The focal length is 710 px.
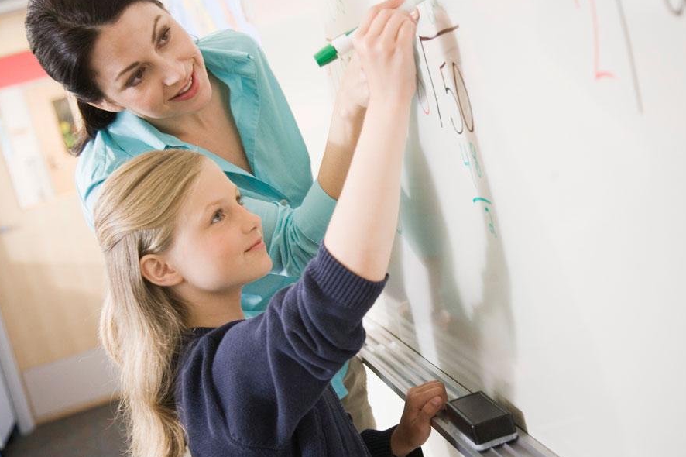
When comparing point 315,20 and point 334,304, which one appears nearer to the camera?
point 334,304

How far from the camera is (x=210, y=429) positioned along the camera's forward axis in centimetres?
69

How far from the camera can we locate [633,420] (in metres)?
0.54

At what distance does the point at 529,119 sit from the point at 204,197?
0.41 m

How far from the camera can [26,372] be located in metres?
3.99

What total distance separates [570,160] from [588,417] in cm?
22

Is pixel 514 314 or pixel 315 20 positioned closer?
pixel 514 314

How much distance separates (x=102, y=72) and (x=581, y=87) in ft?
2.15

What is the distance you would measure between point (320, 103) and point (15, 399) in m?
3.45

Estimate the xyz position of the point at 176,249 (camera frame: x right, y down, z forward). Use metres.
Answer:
(-0.20, 0.02, 0.84)

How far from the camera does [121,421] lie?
3785mm

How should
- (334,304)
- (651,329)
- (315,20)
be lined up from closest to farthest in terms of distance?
(651,329) < (334,304) < (315,20)

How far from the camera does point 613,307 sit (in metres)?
0.53

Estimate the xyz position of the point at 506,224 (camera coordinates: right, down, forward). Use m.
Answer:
(0.15, 0.00, 0.65)

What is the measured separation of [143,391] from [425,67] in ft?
1.58

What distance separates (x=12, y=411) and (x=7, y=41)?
6.54 ft

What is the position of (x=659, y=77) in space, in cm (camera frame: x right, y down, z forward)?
(18, -9, 42)

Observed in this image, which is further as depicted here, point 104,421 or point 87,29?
point 104,421

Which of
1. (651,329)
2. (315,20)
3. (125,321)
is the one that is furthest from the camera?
(315,20)

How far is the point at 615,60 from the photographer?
445mm

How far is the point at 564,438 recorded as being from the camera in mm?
653

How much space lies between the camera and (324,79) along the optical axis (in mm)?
1106

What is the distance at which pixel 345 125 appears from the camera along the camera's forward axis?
2.74 ft
